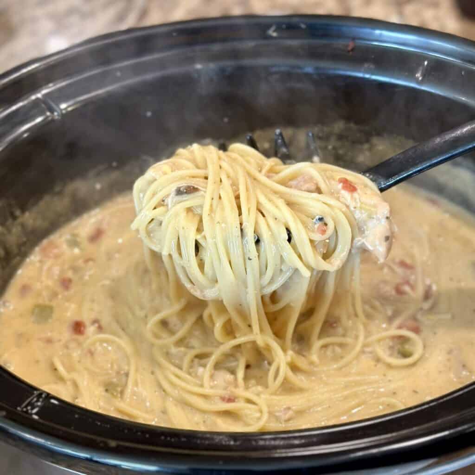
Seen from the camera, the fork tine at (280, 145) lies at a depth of 18.6 inches.
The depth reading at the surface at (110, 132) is 19.2 inches.
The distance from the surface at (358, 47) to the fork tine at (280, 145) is 2.8 inches.
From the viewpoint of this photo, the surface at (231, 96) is 19.4 inches away.
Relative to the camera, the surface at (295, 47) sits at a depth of 18.9 inches.
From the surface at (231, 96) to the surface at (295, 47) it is 1.9 inches.
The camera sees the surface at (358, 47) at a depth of 18.5 inches.
